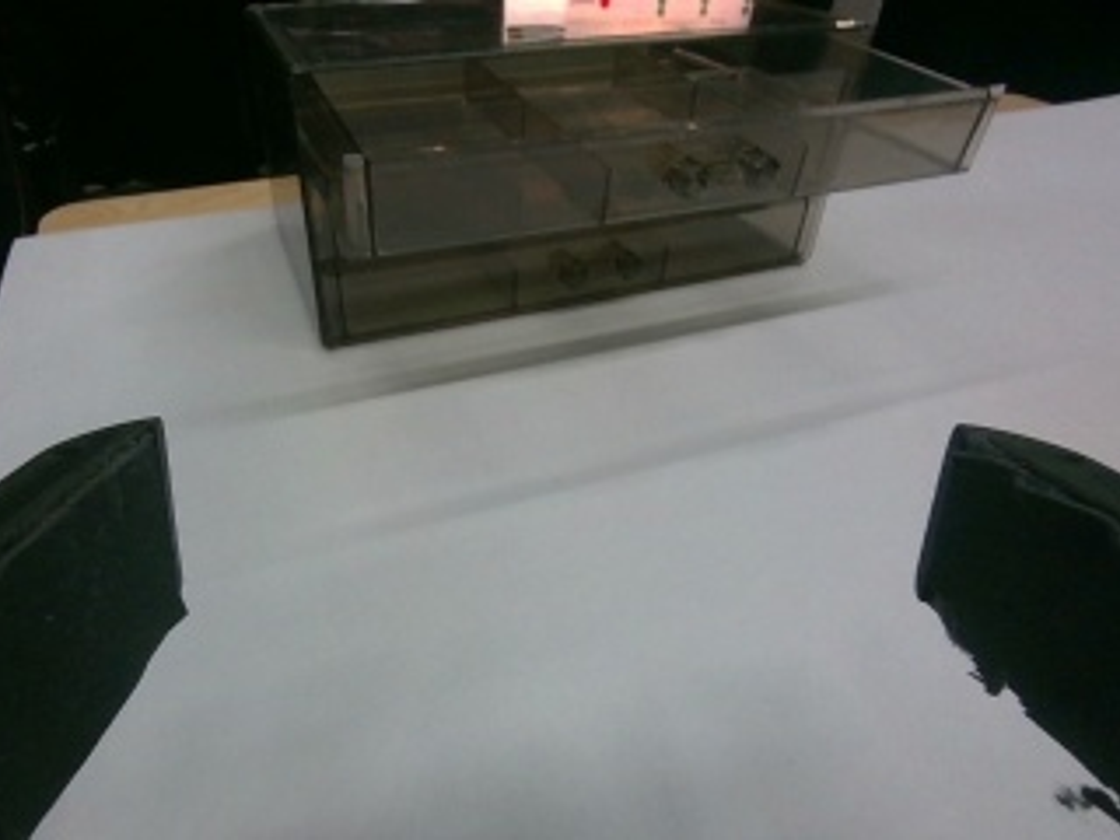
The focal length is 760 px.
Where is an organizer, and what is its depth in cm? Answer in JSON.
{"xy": [533, 176], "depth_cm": 22.0}
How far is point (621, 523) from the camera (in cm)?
23.5
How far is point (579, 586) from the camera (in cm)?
21.6
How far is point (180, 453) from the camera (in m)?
0.26
